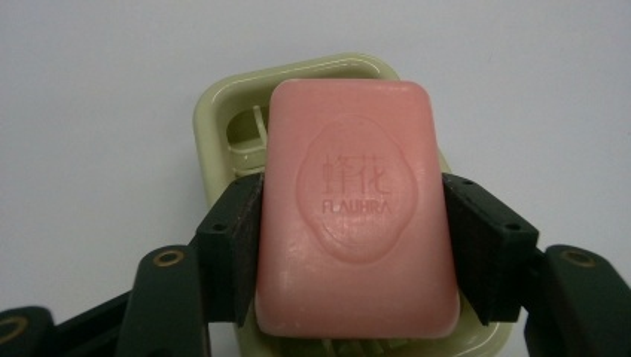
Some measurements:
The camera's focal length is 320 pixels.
I'm curious, is the pink soap bar wider than 60 millimetres? True or false?
Answer:
False.
Quick one: in the image, is the pink soap bar right of the pale green soap dish at x=232, y=104 or left of it?
Answer:
right
For moving the pink soap bar to the pale green soap dish at x=232, y=104, state the direction in the image: up or down.
Answer:
up
